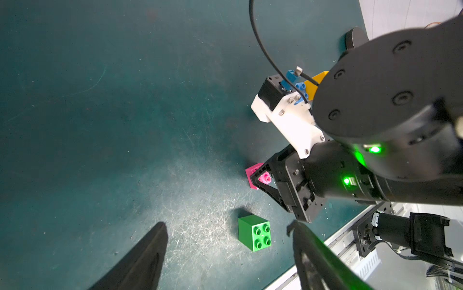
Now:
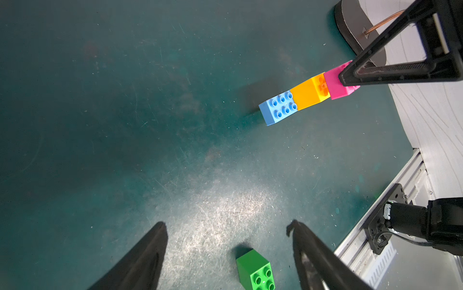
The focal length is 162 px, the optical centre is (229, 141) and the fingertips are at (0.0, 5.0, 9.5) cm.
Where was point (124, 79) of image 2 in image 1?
[172, 43]
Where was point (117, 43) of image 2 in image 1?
[171, 15]
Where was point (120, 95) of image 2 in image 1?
[167, 55]
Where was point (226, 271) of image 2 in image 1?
[228, 226]
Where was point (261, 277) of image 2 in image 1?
[261, 230]
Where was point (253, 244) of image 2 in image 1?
[254, 210]
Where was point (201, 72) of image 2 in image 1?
[232, 55]
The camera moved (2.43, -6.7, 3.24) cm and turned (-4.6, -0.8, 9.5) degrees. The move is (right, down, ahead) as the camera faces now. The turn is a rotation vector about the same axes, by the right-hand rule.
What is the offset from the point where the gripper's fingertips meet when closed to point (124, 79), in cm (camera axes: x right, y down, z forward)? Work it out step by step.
Same point in image 1: (172, 43)
Lens distortion: small, but non-square pixels can throw off triangulation
Depth ≈ 19.7 cm
Right of the camera ≈ -12.8 cm
Down from the camera ≈ -7.1 cm
From the fingertips = (right, down, depth) − fingertips = (-12.8, -7.1, 19.7) − (0.0, 5.0, 9.5) = (-12.8, -12.1, 10.2) cm
If I closed now, would that point be between the fingertips? no
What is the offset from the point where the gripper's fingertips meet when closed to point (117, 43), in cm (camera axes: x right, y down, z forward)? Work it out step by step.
Same point in image 1: (171, 15)
Lens distortion: small, but non-square pixels can throw off triangulation
Depth ≈ 19.9 cm
Right of the camera ≈ -13.8 cm
Down from the camera ≈ -11.3 cm
From the fingertips = (right, down, depth) − fingertips = (-13.8, -11.3, 19.9) − (0.0, 5.0, 9.5) = (-13.8, -16.3, 10.4) cm
If I closed now, would that point be between the fingertips? no
